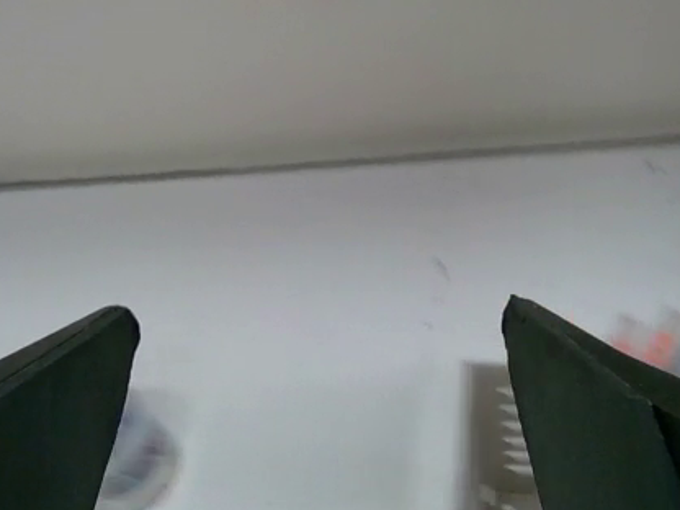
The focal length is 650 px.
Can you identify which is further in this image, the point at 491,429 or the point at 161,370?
the point at 161,370

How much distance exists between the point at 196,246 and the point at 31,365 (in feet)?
1.42

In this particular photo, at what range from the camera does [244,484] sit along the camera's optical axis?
370 mm

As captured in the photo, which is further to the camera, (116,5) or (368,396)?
(116,5)

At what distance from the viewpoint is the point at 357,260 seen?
0.47 metres

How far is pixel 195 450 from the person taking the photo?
394 millimetres

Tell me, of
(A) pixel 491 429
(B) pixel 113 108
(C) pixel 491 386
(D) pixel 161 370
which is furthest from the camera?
(B) pixel 113 108

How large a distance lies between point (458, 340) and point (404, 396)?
0.164ft

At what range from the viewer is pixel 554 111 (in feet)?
1.67

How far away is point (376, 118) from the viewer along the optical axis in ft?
1.80

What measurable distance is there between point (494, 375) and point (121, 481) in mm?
217

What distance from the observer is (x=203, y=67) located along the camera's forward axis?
0.55m

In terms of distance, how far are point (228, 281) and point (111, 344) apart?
36.0cm

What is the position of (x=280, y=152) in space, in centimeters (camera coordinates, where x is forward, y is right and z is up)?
(59.8, -5.5, 9.5)

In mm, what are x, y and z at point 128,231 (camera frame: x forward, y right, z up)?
(571, -187, 21)

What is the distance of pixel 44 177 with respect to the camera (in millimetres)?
694

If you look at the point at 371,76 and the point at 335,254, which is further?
the point at 371,76

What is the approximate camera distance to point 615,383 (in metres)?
0.09

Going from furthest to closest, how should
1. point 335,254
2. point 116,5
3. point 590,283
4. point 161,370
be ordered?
point 116,5
point 335,254
point 161,370
point 590,283

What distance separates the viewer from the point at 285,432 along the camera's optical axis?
1.273 ft

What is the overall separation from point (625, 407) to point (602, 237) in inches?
14.68

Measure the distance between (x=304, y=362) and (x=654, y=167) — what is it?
0.948ft

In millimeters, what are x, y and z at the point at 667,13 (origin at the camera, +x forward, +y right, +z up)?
(435, 226, 166)
